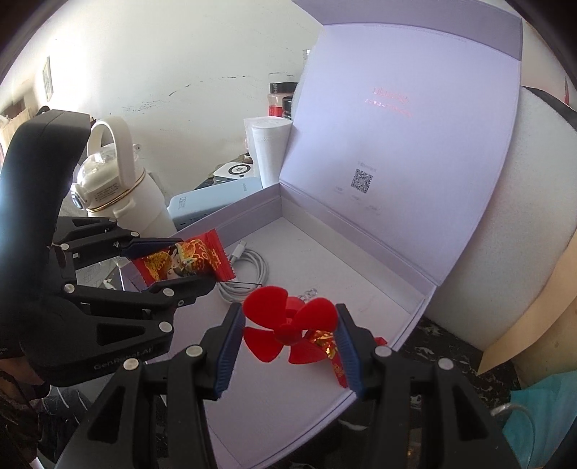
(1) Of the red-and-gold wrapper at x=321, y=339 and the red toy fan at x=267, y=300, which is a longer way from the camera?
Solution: the red-and-gold wrapper
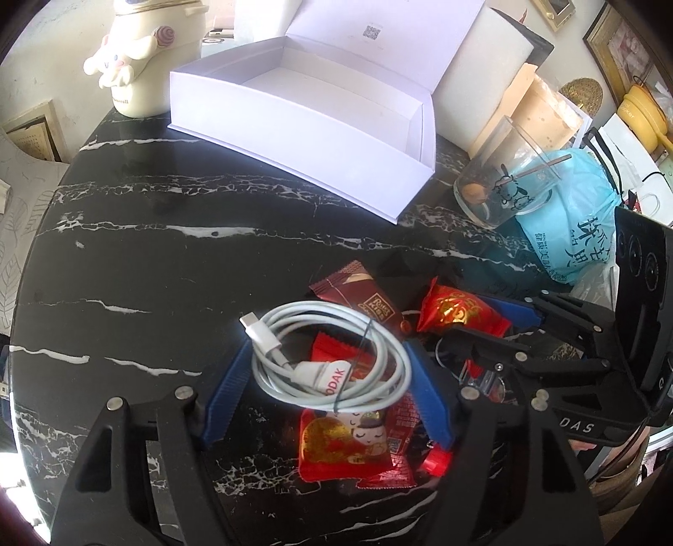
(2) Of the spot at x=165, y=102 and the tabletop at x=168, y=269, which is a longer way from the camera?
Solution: the spot at x=165, y=102
